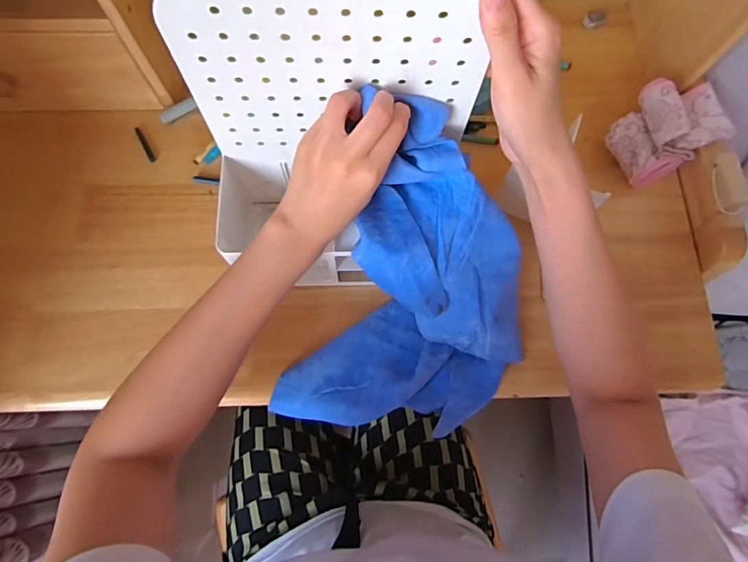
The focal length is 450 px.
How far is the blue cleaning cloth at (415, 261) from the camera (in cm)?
43.2
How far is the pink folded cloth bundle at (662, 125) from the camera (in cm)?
51.9
